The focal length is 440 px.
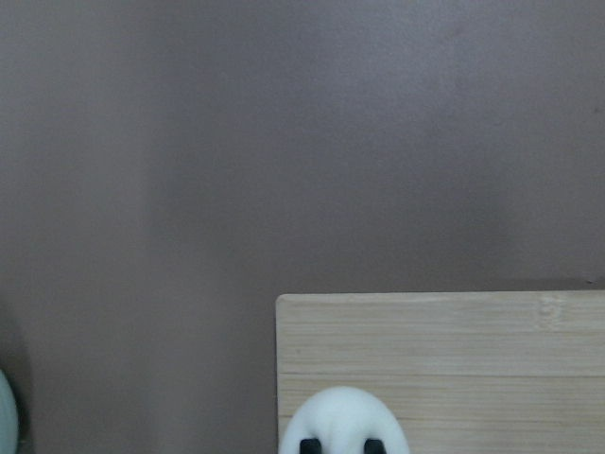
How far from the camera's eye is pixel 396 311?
0.237 meters

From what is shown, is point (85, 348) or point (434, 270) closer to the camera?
point (434, 270)

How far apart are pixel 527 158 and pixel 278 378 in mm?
188

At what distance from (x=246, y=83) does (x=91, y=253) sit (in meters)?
0.144

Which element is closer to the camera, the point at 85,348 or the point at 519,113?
the point at 519,113

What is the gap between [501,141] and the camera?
0.252 metres

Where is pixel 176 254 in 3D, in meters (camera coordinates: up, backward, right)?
(-0.018, -0.270, -0.079)

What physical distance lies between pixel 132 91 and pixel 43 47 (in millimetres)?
70

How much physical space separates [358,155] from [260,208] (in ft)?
0.220

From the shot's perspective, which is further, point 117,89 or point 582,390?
point 117,89

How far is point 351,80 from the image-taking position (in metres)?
0.263

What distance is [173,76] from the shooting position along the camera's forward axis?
27.5 centimetres

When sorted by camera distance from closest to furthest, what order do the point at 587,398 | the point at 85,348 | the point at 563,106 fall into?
the point at 587,398
the point at 563,106
the point at 85,348

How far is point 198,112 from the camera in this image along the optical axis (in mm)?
272

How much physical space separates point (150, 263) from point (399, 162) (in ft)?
0.536

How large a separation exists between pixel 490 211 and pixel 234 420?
0.193 m

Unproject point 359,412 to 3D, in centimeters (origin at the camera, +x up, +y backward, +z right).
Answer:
(-7.6, -17.6, 2.3)

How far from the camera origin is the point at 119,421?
0.268 m

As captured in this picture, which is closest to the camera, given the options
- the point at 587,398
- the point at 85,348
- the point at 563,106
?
the point at 587,398

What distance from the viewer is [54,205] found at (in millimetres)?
280

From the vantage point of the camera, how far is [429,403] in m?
0.231

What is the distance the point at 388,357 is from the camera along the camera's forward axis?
23.5cm

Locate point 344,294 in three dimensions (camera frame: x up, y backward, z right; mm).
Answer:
(-38, -243, 23)
